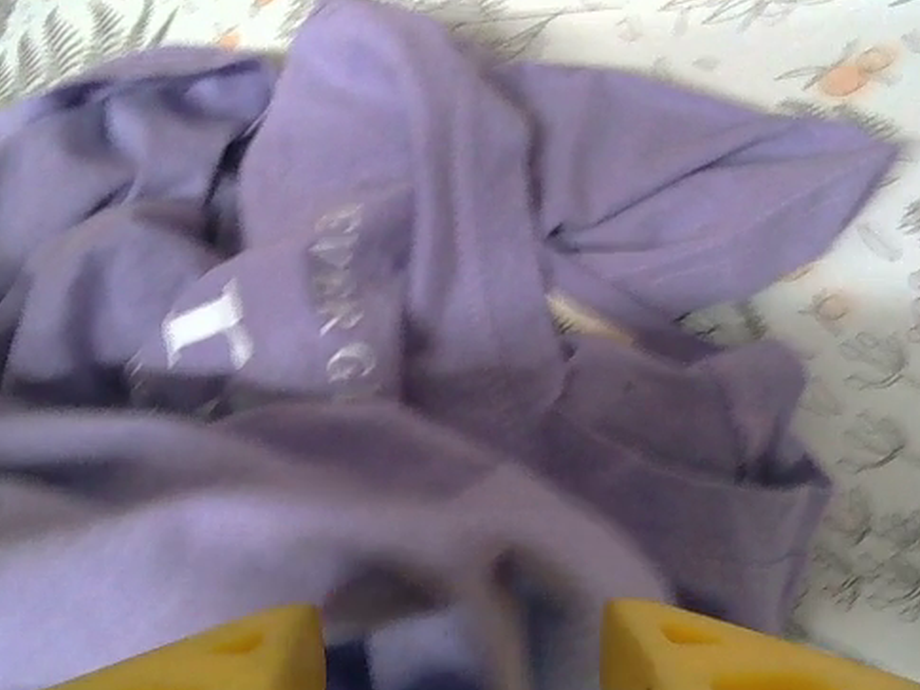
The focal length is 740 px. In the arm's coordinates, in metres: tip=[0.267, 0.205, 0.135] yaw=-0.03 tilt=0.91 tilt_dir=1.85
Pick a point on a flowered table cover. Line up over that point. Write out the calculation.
Flowered table cover: pixel (892, 14)
Going straight down, the gripper lands at: (563, 646)
Offset right in the image ≈ 0.105 m
Offset up in the image ≈ 0.181 m
Image right, in the arm's axes = (cos(yaw), sin(yaw)) = (cos(-0.03), sin(-0.03)) = (1.000, -0.030)
Image up, in the arm's axes = (-sin(yaw), cos(yaw)) = (0.030, 1.000)
Move = offset right × image right + offset up × image up = 0.105 × (1.000, -0.030) + 0.181 × (0.030, 1.000) = (0.110, 0.178) m
New position = tip + move = (0.267, 0.205) + (0.110, 0.178) = (0.377, 0.383) m
Distance to move = √(0.110² + 0.178²) = 0.209 m
Lined up before the move (within 0.02 m)? 0.209 ≥ 0.02, so no
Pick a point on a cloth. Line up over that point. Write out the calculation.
Cloth: pixel (205, 353)
Going straight down, the gripper lands at: (563, 646)
Offset right in the image ≈ -0.108 m
Offset up in the image ≈ 0.086 m
Image right, in the arm's axes = (cos(yaw), sin(yaw)) = (cos(-0.03), sin(-0.03)) = (1.000, -0.030)
Image up, in the arm's axes = (-sin(yaw), cos(yaw)) = (0.030, 1.000)
Move = offset right × image right + offset up × image up = -0.108 × (1.000, -0.030) + 0.086 × (0.030, 1.000) = (-0.105, 0.089) m
New position = tip + move = (0.267, 0.205) + (-0.105, 0.089) = (0.162, 0.294) m
Distance to move = √((-0.105)² + 0.089²) = 0.138 m
Lined up before the move (within 0.02 m)? 0.138 ≥ 0.02, so no
